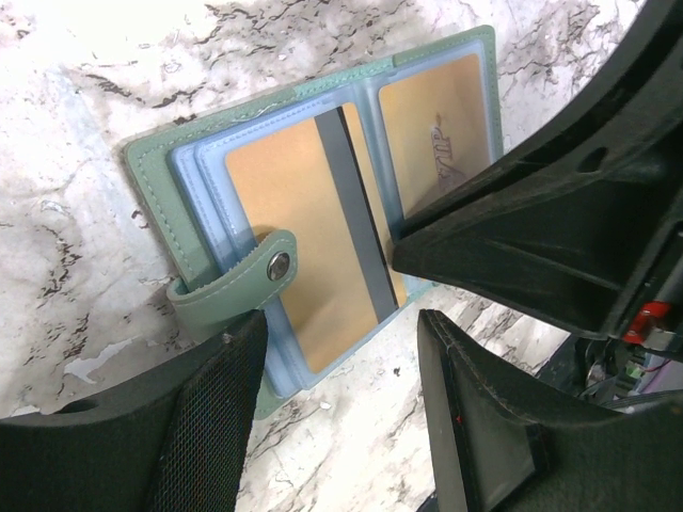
What distance is the spot at pixel [292, 367] from the camera at? I need it in inches.
Answer: Depth: 6.5 inches.
What distance is the spot at pixel [550, 244] from the camera at? I need it in inches.
Answer: Depth: 6.1 inches.
What distance is the spot at pixel [649, 294] from the camera at? I need it in inches.
Answer: Depth: 5.5 inches.
What distance is the spot at pixel [518, 372] from the camera at? I need it in inches.
Answer: Depth: 3.6 inches.
